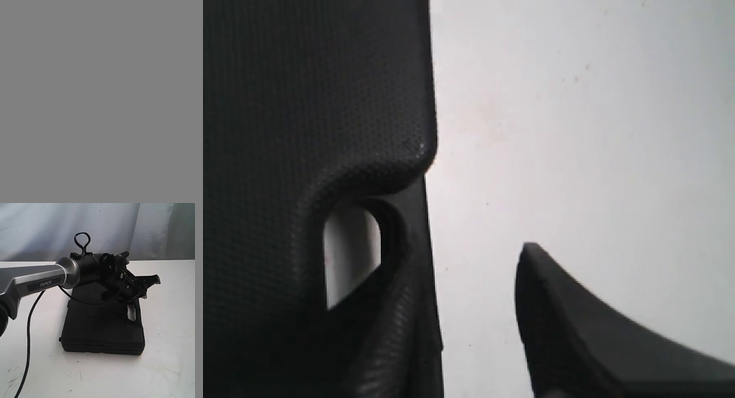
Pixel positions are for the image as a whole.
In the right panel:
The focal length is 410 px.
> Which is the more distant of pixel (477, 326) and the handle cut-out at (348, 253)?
Pixel (477, 326) is the farther one.
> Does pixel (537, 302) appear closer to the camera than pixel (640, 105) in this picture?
Yep.
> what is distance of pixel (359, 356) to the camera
Somewhere near 2.4 inches.
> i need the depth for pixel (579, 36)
I'd estimate 9.8 inches.
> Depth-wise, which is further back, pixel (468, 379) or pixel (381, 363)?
Farther: pixel (468, 379)
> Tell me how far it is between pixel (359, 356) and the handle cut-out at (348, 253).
roughly 4.3 inches
